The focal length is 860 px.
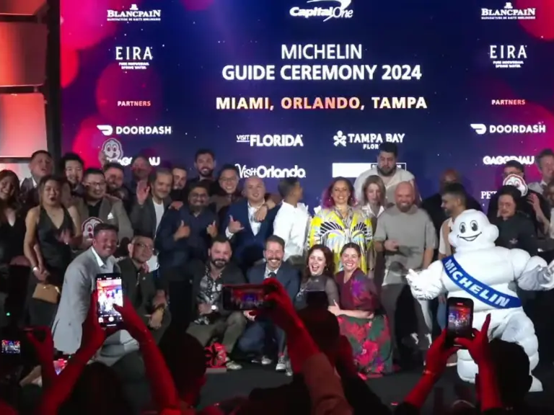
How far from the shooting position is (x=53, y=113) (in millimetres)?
7908

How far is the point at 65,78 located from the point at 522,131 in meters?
4.17

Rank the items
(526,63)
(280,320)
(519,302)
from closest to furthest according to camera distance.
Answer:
(280,320) < (519,302) < (526,63)

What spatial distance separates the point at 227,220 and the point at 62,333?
1667 millimetres

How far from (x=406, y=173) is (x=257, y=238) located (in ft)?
4.58

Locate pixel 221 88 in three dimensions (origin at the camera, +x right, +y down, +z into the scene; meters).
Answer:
(-0.51, -1.09, 7.92)

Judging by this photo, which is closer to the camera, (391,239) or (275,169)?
(391,239)

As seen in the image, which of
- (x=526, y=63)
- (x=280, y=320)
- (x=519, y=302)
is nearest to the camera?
(x=280, y=320)

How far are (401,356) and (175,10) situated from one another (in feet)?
12.2

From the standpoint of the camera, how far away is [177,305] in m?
6.78

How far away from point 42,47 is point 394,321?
4027 millimetres

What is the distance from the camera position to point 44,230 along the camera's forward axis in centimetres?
636

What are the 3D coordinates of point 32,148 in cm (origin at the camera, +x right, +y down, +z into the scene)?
(-221, -54, 790)

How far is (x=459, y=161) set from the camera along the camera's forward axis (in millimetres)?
7777

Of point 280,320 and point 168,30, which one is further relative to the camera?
point 168,30

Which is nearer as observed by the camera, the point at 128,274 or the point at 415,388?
the point at 415,388

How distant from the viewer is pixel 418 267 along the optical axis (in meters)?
6.60

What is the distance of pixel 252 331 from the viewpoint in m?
6.59

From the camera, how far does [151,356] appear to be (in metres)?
2.35

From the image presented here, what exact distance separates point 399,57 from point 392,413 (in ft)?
18.9

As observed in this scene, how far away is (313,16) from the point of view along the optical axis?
7864 millimetres

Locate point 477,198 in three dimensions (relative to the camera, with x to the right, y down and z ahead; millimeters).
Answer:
(1803, -81, 7720)

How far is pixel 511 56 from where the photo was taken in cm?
772
